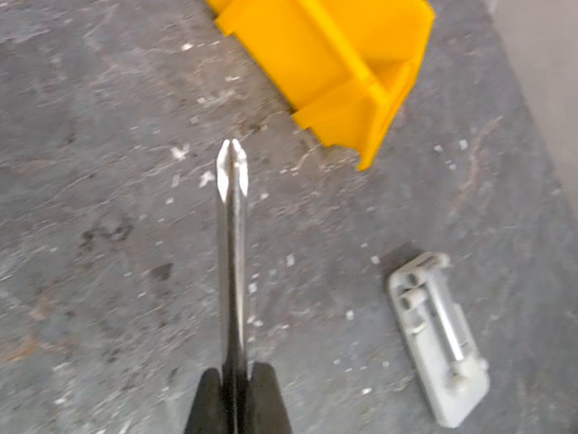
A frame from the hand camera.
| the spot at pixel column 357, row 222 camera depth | 37.6cm |
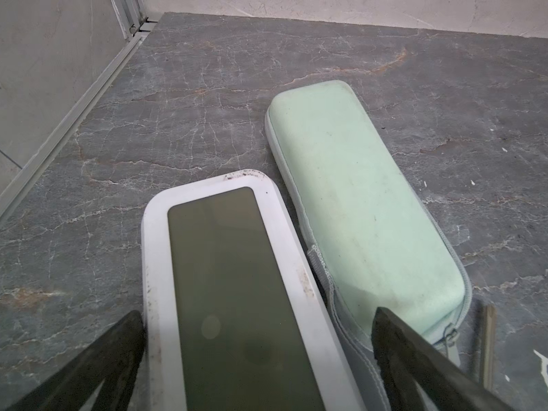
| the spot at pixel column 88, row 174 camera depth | 17.8cm |
